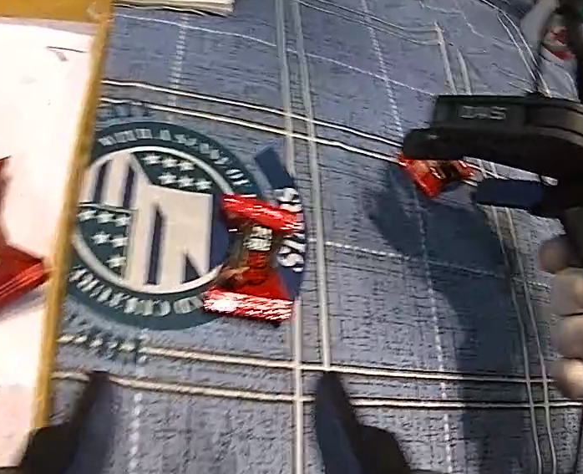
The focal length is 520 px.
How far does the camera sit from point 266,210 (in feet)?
0.821

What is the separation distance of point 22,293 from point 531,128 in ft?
0.709

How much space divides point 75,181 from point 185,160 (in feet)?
0.248

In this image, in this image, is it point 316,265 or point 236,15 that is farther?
point 236,15

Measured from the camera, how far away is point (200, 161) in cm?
27.1

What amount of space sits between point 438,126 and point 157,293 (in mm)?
152

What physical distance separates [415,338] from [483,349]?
50 mm

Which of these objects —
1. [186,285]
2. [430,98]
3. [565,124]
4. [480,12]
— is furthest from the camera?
[480,12]

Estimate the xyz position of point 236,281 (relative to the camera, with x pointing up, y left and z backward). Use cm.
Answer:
(-2.0, 2.4, -22.8)

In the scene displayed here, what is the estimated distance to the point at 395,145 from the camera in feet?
1.110

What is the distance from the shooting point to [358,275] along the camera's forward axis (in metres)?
0.272

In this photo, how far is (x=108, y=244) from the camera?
227 millimetres

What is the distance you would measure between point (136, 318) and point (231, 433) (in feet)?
0.213

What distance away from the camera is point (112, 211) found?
9.28 inches

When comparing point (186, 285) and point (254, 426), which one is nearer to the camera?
point (254, 426)

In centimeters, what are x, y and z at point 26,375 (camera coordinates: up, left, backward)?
(-5.6, 10.5, -18.0)

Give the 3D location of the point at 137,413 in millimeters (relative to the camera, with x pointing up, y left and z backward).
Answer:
(-72, 62, -194)

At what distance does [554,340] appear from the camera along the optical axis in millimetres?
310

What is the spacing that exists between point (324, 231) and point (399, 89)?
160 mm

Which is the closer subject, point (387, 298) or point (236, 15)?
point (387, 298)

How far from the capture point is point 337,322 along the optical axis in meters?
0.252

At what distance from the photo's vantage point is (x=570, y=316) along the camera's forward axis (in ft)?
0.659

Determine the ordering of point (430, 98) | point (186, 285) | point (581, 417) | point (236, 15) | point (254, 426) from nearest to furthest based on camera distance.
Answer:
point (254, 426), point (186, 285), point (581, 417), point (236, 15), point (430, 98)
